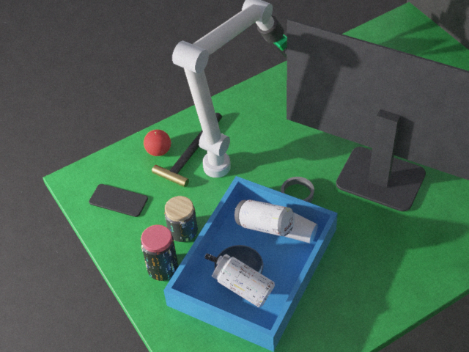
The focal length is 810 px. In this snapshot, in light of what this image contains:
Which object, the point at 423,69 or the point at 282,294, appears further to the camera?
the point at 282,294

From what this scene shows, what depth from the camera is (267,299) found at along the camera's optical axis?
205.7 cm

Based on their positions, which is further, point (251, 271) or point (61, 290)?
point (61, 290)

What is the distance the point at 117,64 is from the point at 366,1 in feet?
4.064

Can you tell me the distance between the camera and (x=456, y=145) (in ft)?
6.710

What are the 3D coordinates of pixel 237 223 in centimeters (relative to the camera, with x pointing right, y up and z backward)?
(0.7, -12.4, -212.5)

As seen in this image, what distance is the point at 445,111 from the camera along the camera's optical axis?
1976mm

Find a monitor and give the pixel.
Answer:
[379, 111]

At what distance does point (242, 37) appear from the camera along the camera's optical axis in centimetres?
378.6

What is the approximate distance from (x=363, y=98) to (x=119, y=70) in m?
1.839

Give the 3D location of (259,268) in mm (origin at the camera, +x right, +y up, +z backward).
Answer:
(64, -240, -2089)

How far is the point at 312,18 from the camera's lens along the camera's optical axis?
384.5 centimetres

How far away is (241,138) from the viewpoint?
2406 mm

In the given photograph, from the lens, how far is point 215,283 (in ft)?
6.868

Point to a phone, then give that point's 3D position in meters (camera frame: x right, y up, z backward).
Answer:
[118, 200], at (-0.327, -0.069, -2.272)

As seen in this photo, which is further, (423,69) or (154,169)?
(154,169)

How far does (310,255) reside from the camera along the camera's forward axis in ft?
6.721

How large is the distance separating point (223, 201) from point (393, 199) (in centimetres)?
47.4

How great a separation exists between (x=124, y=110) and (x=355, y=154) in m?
1.464
